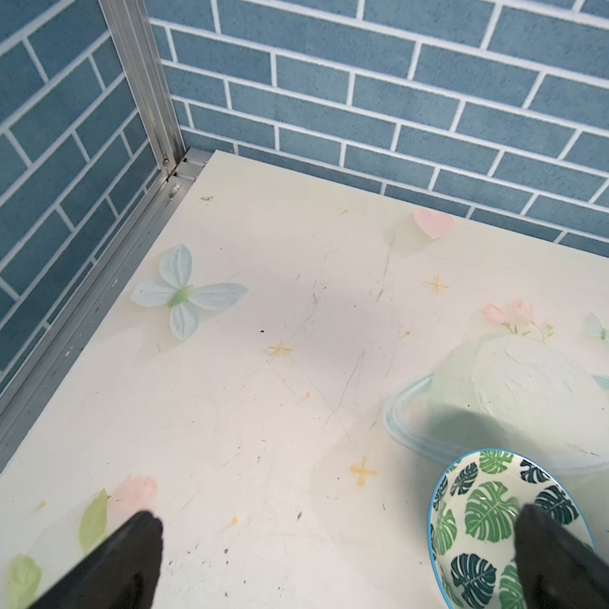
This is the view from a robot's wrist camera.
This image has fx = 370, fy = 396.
<question>How far apart are the fingertips and the leaf-print bowl at x=490, y=480?</question>
<answer>247 mm</answer>
